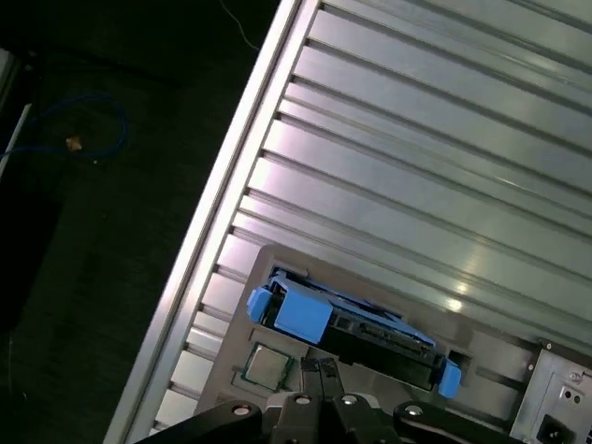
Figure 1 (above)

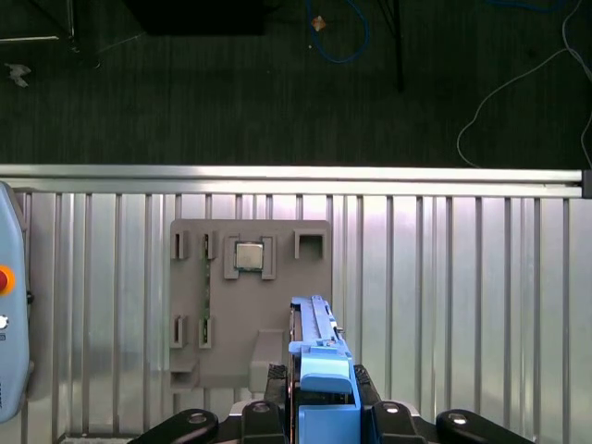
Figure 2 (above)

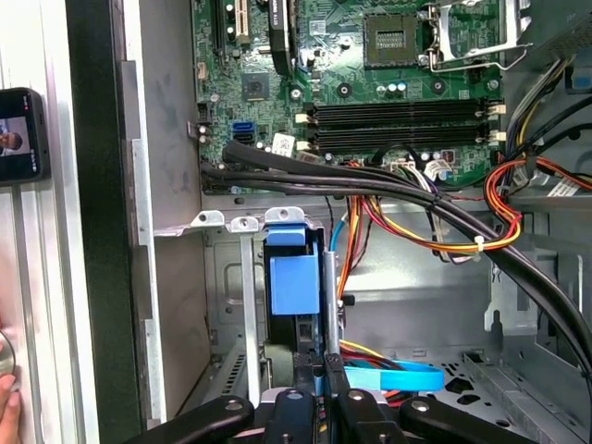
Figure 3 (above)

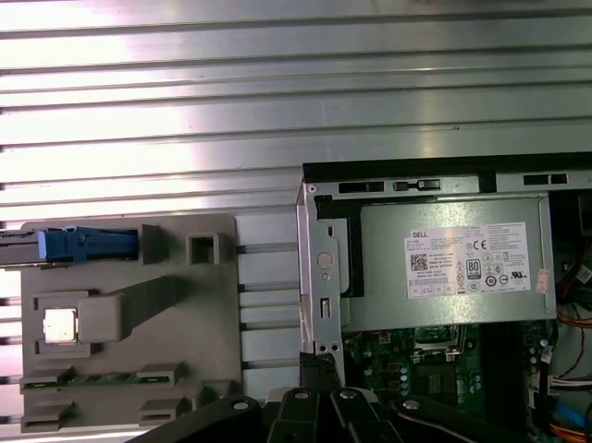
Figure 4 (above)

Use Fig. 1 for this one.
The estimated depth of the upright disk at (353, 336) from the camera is 199 mm.
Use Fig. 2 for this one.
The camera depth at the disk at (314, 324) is 182 mm.
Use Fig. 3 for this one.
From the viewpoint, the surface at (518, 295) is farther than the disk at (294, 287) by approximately 96 mm.
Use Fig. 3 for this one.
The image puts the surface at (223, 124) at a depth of 300 mm.
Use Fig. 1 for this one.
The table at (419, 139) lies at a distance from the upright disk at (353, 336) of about 233 mm.
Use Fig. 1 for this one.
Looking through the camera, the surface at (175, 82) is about 1199 mm away.
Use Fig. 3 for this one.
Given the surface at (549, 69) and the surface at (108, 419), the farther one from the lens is the surface at (549, 69).
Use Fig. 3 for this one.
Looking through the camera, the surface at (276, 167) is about 233 mm away.
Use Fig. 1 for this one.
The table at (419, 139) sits 360 mm from the camera.
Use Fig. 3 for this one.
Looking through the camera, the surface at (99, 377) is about 151 mm away.
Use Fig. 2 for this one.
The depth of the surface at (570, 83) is 1336 mm.
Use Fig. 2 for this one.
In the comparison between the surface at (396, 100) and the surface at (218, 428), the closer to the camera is the surface at (218, 428).
